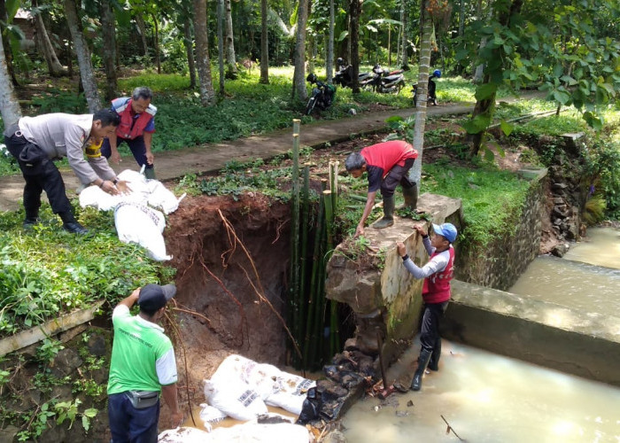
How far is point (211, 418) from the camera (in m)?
4.598
